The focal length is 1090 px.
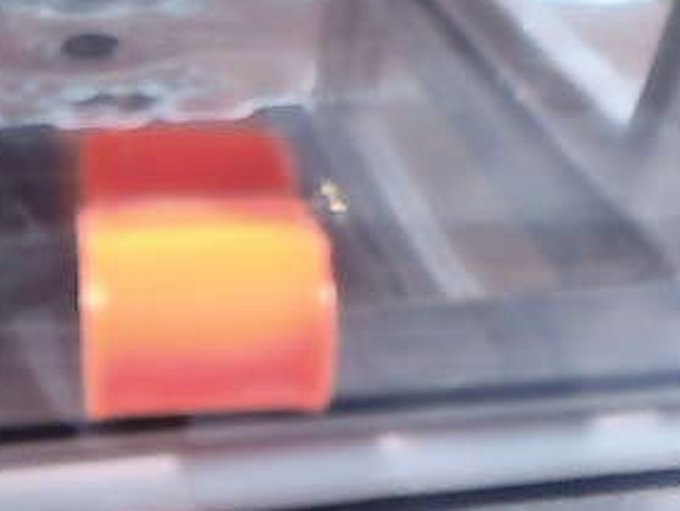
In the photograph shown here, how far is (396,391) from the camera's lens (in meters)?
0.099

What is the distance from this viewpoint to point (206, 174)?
80mm

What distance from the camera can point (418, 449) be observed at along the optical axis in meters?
0.101

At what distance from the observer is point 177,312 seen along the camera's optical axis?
72 mm

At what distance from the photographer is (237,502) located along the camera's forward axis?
0.319ft

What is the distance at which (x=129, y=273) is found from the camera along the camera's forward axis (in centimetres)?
7.2

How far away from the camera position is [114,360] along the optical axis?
73mm

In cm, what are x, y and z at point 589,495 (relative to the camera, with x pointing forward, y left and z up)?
(11.0, -2.5, -2.4)

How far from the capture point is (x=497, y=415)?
0.337 ft

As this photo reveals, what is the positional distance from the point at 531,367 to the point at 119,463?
39 mm

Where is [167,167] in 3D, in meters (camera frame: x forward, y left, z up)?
(0.079, 0.012, 0.006)

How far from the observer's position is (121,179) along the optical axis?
0.078 m

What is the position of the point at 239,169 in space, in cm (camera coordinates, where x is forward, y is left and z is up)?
(8.1, 0.7, 0.6)

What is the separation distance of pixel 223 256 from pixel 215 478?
1.14 inches
